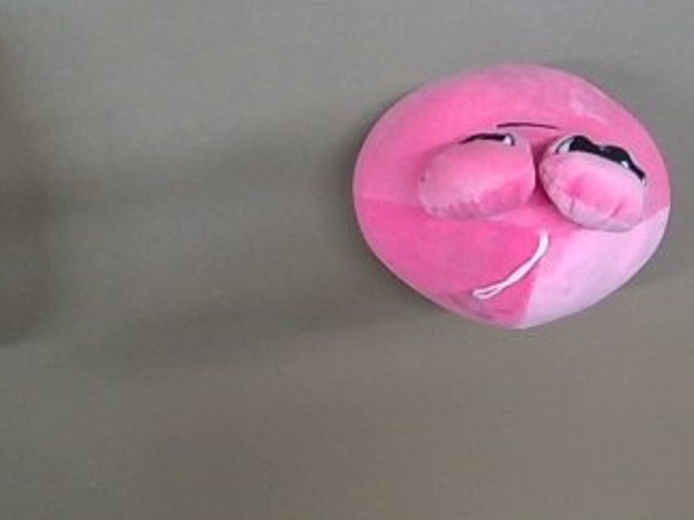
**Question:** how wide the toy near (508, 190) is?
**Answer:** 15.9cm

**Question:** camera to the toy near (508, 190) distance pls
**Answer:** 38.1cm

